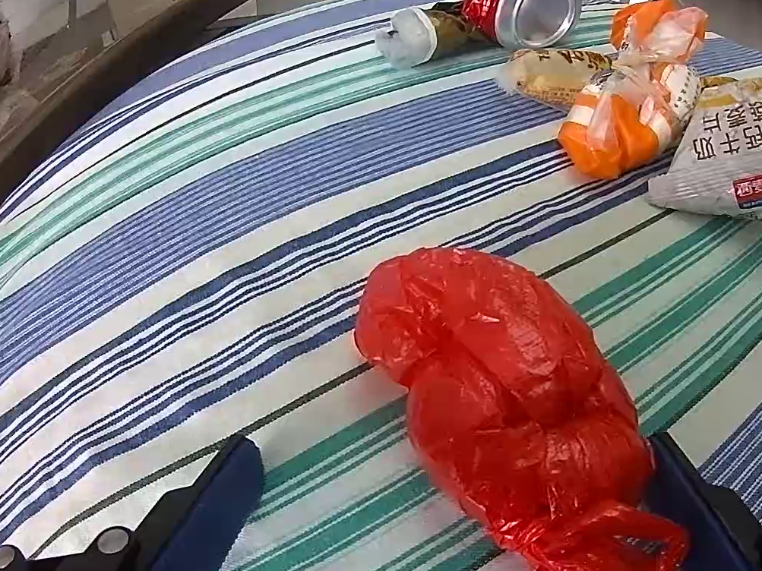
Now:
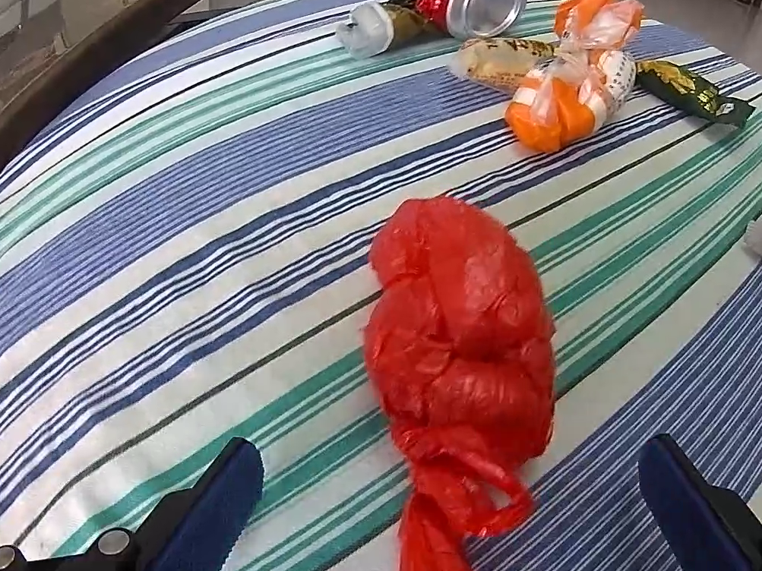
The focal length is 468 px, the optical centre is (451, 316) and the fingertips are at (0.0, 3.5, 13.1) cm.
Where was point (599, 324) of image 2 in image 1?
[660, 386]
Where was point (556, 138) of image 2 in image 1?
[615, 164]
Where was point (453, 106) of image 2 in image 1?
[501, 124]
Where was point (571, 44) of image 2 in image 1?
[631, 56]
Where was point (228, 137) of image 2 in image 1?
[255, 153]
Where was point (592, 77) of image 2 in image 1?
[654, 94]
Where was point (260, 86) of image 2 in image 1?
[293, 97]
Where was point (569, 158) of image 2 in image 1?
[629, 186]
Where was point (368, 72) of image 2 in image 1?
[409, 83]
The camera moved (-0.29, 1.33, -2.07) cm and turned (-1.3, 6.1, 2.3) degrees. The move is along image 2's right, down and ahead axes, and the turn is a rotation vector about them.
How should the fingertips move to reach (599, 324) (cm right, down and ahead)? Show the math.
In image 1: (660, 386)
Lens distortion: too large to triangulate
Estimated depth ≈ 15.2 cm
Right of the camera ≈ 5.0 cm
Down from the camera ≈ 0.3 cm
Offset = (right, down, depth) − fingertips = (5.0, 0.3, 15.2) − (0.0, 3.5, 13.1) = (5.0, -3.2, 2.1) cm
Is that point where the fingertips would close? no
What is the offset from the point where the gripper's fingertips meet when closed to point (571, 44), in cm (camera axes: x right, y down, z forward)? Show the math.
In image 1: (631, 56)
Lens distortion: too large to triangulate
Estimated depth ≈ 19.6 cm
Right of the camera ≈ 5.9 cm
Down from the camera ≈ -13.4 cm
Offset = (right, down, depth) − fingertips = (5.9, -13.4, 19.6) − (0.0, 3.5, 13.1) = (5.9, -16.9, 6.5) cm
Is that point where the fingertips would close? no
